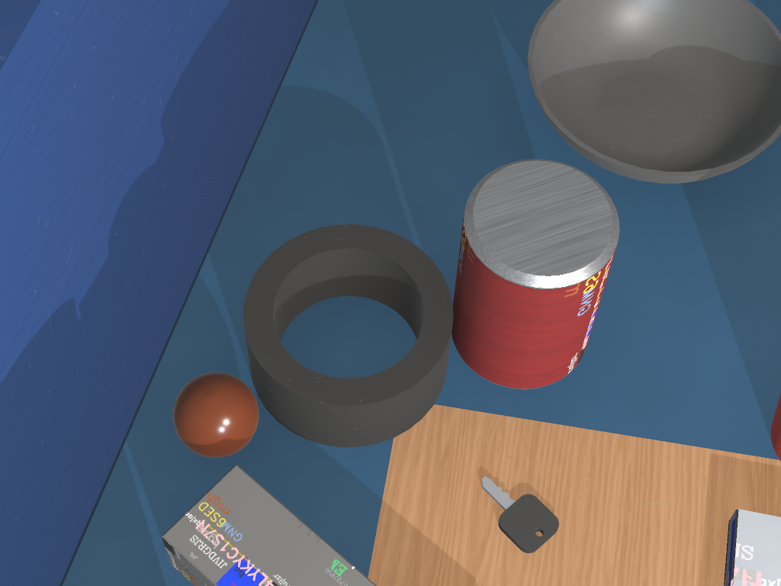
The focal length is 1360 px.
Give me the depth of the key @ (522, 518). Tell me briefly.
The key @ (522, 518) appears at a camera distance of 0.677 meters.

How far into the scene is the point at (353, 182), counting from the camera? Tell me briefly.
The depth of the point at (353, 182) is 0.785 meters.

quick q: the point at (467, 404) under 0.4 meters from the cam? (yes/no)
no

Now find how far the point at (353, 182) is from the can @ (531, 272). Tell me briefly.
The can @ (531, 272) and the point at (353, 182) sit about 0.189 meters from each other.

Report the depth value at the point at (654, 310). Tell me briefly.
The point at (654, 310) lies at roughly 0.745 meters from the camera.

